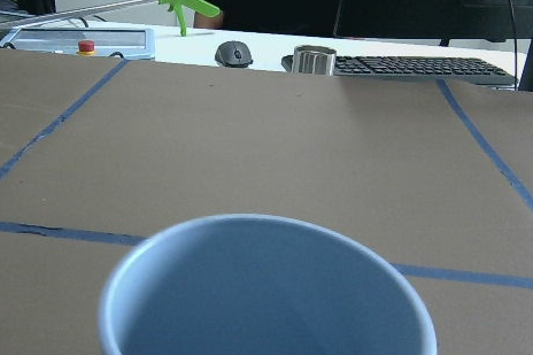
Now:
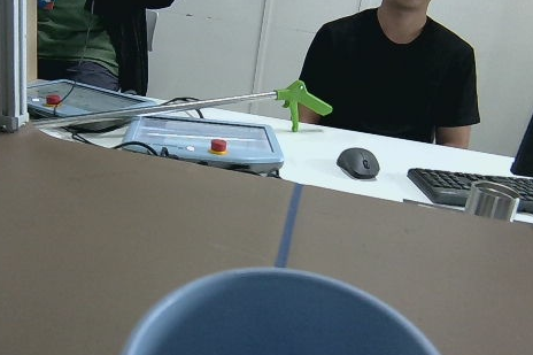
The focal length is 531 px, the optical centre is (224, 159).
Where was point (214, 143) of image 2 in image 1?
[81, 44]
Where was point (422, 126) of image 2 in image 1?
[321, 25]
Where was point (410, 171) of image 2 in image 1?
[284, 59]
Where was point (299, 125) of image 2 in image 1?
[187, 30]
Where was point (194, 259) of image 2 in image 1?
out of view
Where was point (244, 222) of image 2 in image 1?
[50, 88]
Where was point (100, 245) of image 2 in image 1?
out of view
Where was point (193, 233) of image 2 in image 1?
out of view
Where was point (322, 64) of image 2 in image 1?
out of view
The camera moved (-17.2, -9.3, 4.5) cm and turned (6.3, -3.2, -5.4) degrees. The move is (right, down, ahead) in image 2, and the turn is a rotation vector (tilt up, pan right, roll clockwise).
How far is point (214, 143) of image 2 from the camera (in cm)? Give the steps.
Same point in image 1: (81, 44)
Lens distortion: small
Without the rotation = (81, 44) rotated by (-6.3, 3.2, 5.4) degrees = (123, 94)
Shift in x = 123 − 214 = -91 px
Pixels from centre = 123 − 224 = -101 px
Depth = (focal length × move right − pixels from centre × move ahead) ÷ shift = (531 × (-17.2) − (-101) × 4.5) ÷ (-91) = (-9133.2 − (-454.5)) ÷ (-91) = -8678.7 ÷ (-91) = 95.4 cm
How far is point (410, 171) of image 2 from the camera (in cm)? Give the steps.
Same point in image 1: (284, 59)
Lens distortion: small
Without the rotation = (284, 59) rotated by (-6.3, 3.2, 5.4) degrees = (320, 125)
Shift in x = 320 − 410 = -90 px
Pixels from centre = 320 − 224 = 96 px
Depth = (focal length × move right − pixels from centre × move ahead) ÷ shift = (531 × (-17.2) − 96 × 4.5) ÷ (-90) = (-9133.2 − 432) ÷ (-90) = -9565.2 ÷ (-90) = 106.3 cm
